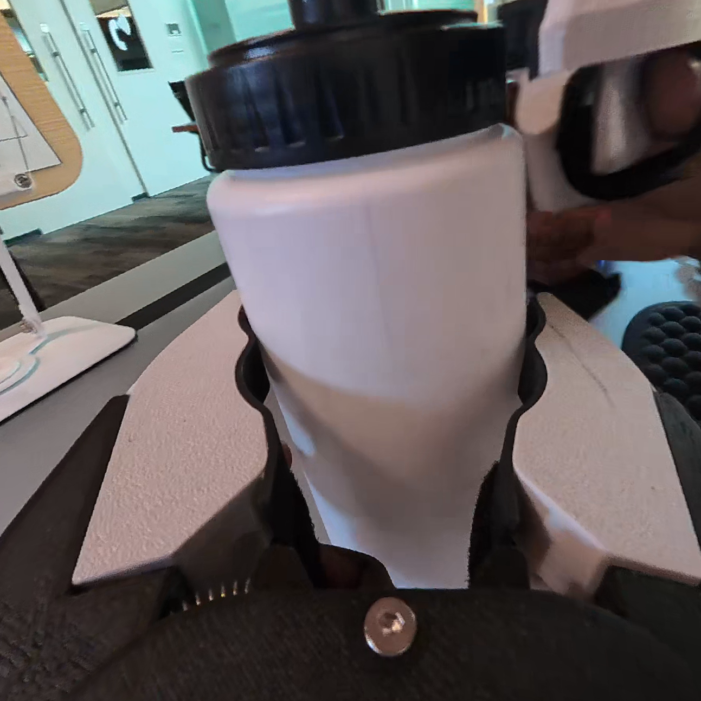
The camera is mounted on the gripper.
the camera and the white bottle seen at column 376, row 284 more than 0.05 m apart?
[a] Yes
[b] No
a
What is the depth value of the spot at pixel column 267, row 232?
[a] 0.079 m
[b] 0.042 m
a
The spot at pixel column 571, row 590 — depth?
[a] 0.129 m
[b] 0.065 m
b
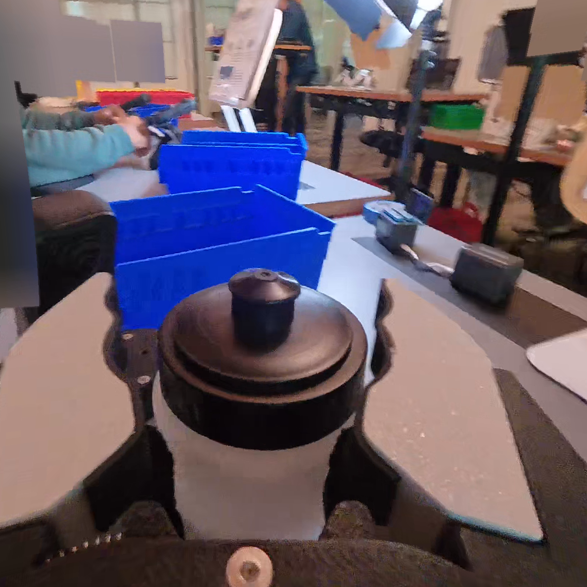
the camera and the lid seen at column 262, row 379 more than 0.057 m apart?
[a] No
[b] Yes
b
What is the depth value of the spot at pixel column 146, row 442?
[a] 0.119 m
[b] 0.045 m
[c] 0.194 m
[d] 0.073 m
d
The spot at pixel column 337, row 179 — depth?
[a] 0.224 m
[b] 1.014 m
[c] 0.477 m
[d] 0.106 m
b
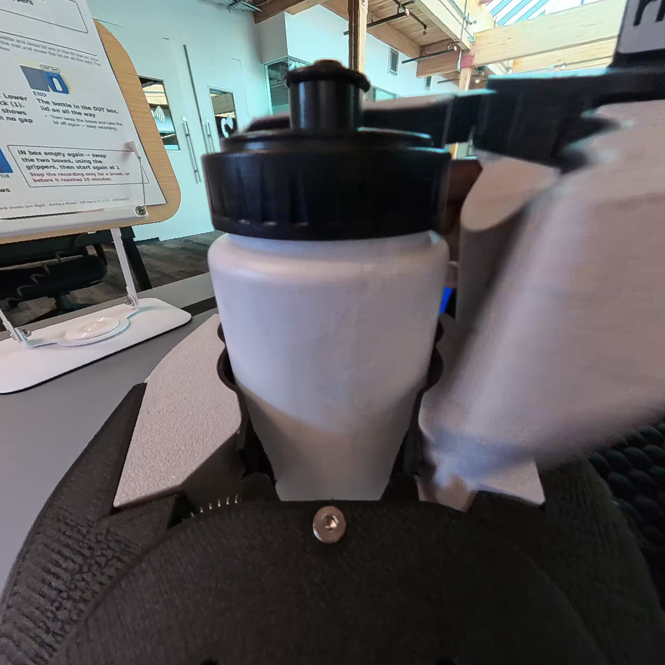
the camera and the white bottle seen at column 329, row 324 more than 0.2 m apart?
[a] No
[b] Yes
a
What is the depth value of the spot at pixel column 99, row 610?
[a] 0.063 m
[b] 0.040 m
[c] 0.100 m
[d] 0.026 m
b
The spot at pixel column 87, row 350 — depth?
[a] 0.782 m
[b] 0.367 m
b
